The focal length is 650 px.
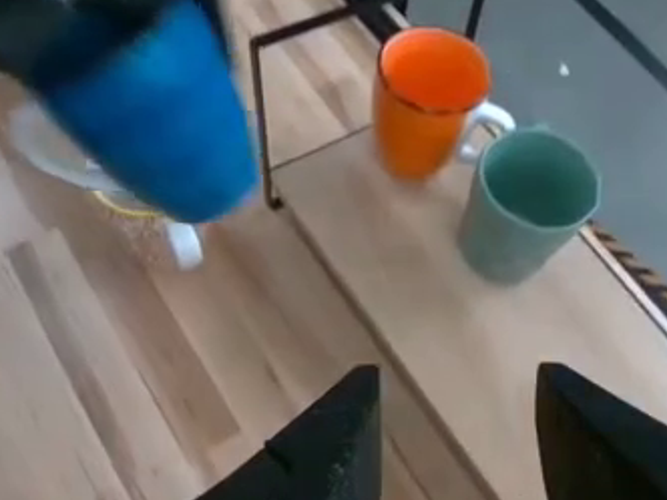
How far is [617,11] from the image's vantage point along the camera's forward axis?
2004 millimetres

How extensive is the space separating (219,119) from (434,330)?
0.797 feet

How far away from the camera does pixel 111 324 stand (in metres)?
0.531

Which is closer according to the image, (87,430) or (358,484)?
(358,484)

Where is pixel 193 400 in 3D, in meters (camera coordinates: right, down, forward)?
(-0.104, 0.115, 0.504)

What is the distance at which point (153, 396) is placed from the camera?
19.85 inches

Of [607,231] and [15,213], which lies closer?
[15,213]

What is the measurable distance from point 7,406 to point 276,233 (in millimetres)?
242

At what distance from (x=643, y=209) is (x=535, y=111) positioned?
0.404m

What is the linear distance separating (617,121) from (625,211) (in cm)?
30.9

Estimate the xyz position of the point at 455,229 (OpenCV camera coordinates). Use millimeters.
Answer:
(102, -17, 539)

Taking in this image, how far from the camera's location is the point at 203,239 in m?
0.575

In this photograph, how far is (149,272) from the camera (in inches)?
21.91

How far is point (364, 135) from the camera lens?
58.4 centimetres

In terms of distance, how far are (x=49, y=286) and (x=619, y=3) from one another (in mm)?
2033

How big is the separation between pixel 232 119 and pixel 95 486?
0.949ft

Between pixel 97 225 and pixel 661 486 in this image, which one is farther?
pixel 97 225

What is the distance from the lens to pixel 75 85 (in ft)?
0.964

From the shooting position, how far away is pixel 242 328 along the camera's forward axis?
0.535 meters

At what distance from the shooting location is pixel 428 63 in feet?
1.686

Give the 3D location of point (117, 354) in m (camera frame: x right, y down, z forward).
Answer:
(-0.164, 0.081, 0.519)

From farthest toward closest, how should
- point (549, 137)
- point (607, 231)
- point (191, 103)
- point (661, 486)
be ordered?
1. point (607, 231)
2. point (549, 137)
3. point (191, 103)
4. point (661, 486)

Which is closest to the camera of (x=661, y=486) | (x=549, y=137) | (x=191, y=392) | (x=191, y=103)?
(x=661, y=486)
